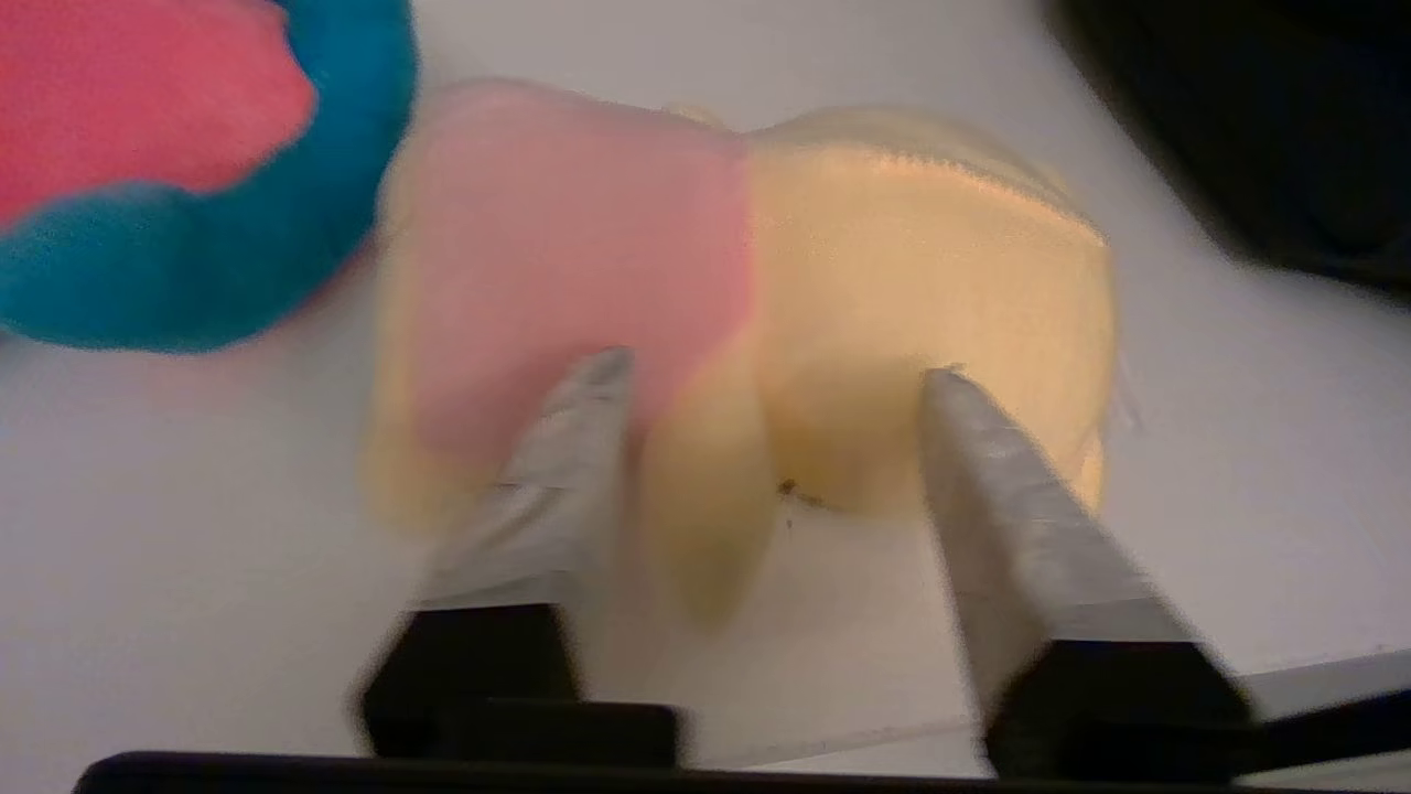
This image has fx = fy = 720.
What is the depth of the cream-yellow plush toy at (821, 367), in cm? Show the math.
Real size ≈ 16.9 cm
Edge pixels: (383, 336), (1110, 388)
Size in the image = √((1110 - 383)² + (388 - 336)²) = 729 px
Depth = focal length × real size / size in the image = 720 × 16.9 / 729 = 16.7 cm
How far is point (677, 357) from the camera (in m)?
0.154
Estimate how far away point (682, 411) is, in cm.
15.5
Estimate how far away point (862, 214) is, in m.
0.153
